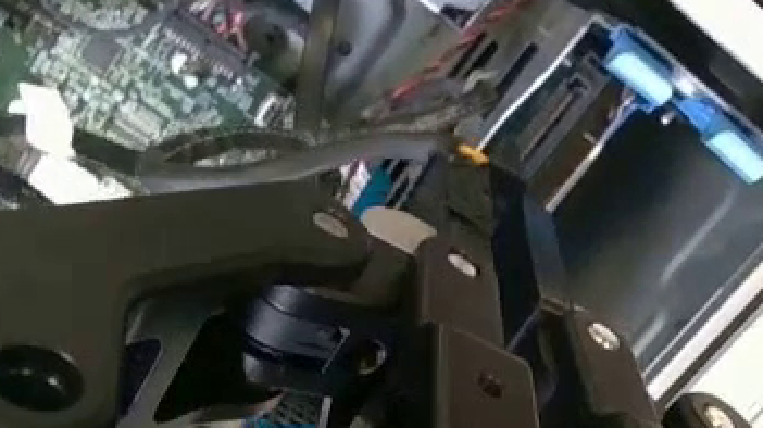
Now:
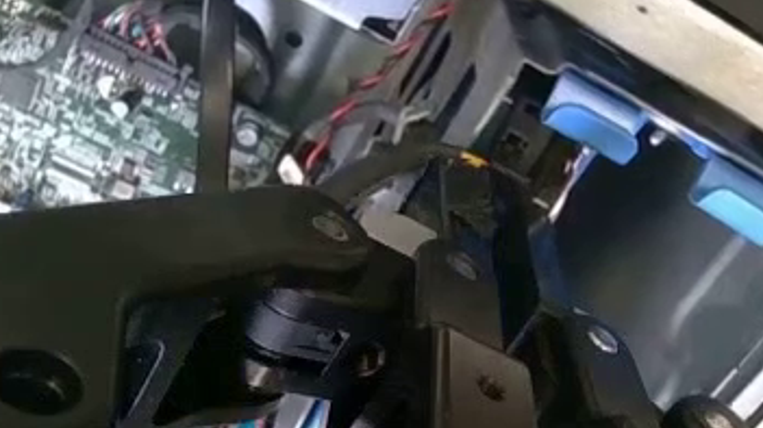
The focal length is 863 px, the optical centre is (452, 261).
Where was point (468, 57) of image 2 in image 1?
[527, 41]
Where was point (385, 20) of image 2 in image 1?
[459, 10]
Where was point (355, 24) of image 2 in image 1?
[436, 9]
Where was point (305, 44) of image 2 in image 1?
[355, 52]
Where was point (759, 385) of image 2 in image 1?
[740, 297]
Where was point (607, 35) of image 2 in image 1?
out of view
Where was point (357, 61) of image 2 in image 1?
[395, 74]
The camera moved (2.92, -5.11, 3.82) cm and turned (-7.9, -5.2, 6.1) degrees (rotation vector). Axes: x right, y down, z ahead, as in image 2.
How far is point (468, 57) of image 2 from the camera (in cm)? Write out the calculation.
Match in image 1: (527, 41)
Lens distortion: small
Without the rotation = (527, 41) rotated by (7.9, 5.2, -6.1) degrees = (580, -106)
Shift in y = -106 - 57 = -163 px
Pixels from centre = -106 - 261 = -367 px
Depth = (focal length × move down - pixels from centre × move ahead) / shift = (863 × (-5.11) - (-367) × 3.82) / (-163) = (-4409.93 - (-1401.94)) / (-163) = -3007.99 / (-163) = 18.5 cm
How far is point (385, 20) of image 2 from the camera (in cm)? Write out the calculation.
Match in image 1: (459, 10)
Lens distortion: small
Without the rotation = (459, 10) rotated by (7.9, 5.2, -6.1) degrees = (505, -130)
Shift in y = -130 - 20 = -150 px
Pixels from centre = -130 - 261 = -391 px
Depth = (focal length × move down - pixels from centre × move ahead) / shift = (863 × (-5.11) - (-391) × 3.82) / (-150) = (-4409.93 - (-1493.62)) / (-150) = -2916.31 / (-150) = 19.4 cm
